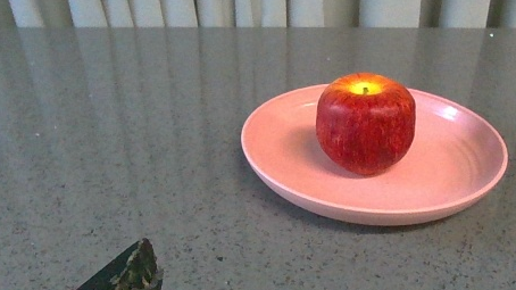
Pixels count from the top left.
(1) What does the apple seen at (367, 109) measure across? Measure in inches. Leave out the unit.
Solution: 2.7
